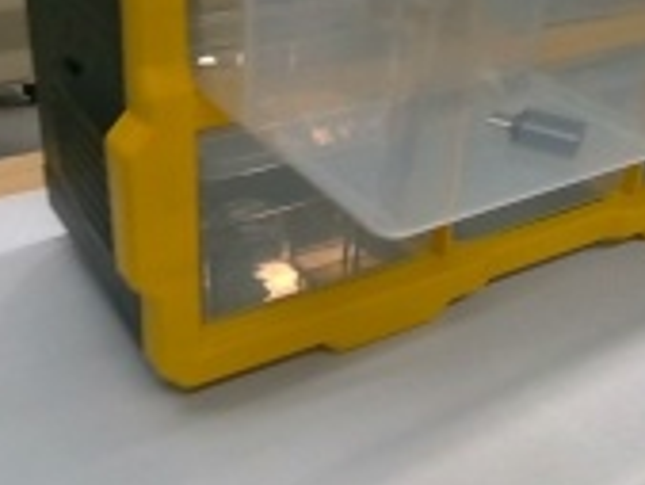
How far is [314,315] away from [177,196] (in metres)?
0.087

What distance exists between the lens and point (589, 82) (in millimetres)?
213

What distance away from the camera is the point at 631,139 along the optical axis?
236mm

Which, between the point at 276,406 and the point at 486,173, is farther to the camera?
the point at 276,406

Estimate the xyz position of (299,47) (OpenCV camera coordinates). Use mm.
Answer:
(-6, -50, 211)

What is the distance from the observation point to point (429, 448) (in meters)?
0.302

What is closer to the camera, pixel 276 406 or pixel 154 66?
pixel 154 66

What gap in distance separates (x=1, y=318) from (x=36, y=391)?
0.053 m

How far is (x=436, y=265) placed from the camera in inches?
14.26

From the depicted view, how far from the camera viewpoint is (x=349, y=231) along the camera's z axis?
338 mm

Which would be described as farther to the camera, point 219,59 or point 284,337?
point 284,337

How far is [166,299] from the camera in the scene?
0.284 metres

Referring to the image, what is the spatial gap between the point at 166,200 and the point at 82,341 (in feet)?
0.352

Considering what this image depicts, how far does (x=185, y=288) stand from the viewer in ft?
0.937

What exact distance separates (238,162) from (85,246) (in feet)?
0.362

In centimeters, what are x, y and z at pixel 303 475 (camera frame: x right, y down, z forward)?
(-0.7, 7.8, 28.7)

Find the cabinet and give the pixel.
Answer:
[295,1]

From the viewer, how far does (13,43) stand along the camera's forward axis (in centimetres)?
139.1
